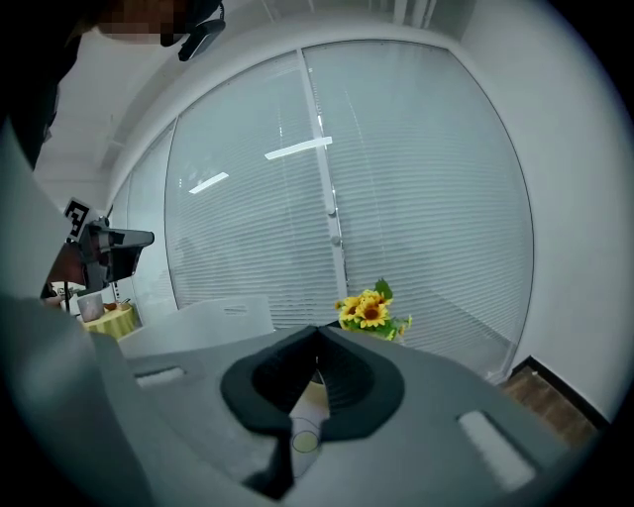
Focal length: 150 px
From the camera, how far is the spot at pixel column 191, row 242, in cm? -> 71.3 cm
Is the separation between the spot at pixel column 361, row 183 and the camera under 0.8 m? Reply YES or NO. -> YES
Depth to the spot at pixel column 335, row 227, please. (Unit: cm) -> 54.1 cm
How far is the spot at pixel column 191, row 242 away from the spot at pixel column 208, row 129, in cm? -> 72.8 cm
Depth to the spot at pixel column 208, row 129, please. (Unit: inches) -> 26.0 in
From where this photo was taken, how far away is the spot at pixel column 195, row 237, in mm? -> 704 mm
